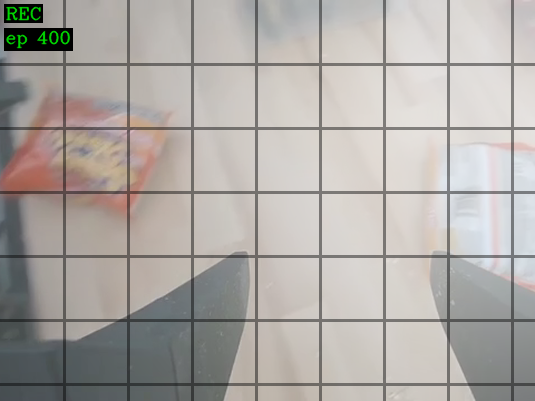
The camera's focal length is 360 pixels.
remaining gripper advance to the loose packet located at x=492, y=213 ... 198 mm
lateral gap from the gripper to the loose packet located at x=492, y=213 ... right: 149 mm
